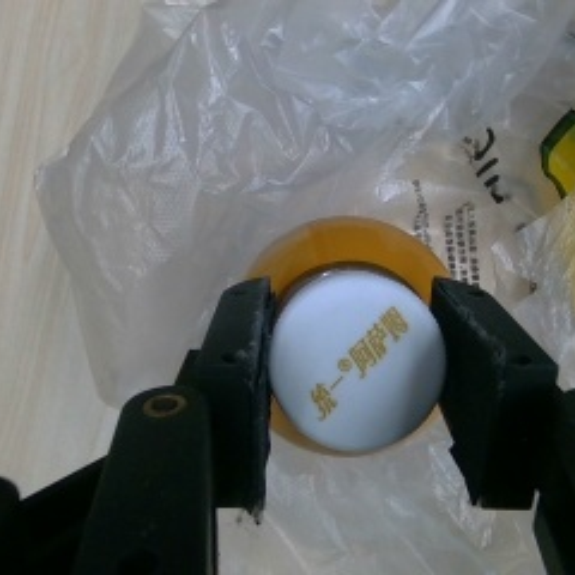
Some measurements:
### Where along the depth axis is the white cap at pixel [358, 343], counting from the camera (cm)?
Maybe 6.9 cm.

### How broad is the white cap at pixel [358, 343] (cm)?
Close to 2.4 cm.

